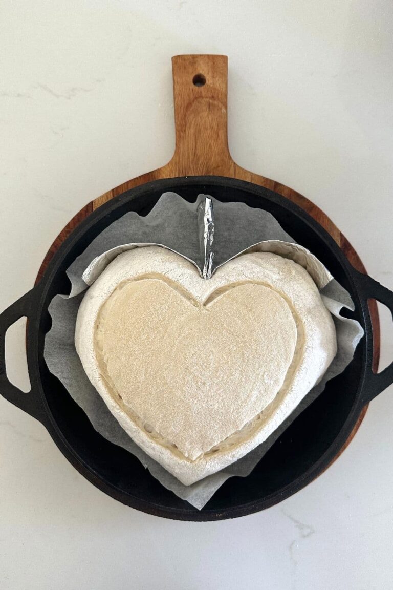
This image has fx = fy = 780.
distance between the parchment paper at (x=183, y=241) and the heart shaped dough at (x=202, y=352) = 4.4 inches
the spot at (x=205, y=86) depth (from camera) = 28.9 inches
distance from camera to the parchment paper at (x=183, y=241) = 27.7 inches
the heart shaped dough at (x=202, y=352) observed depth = 25.6 inches
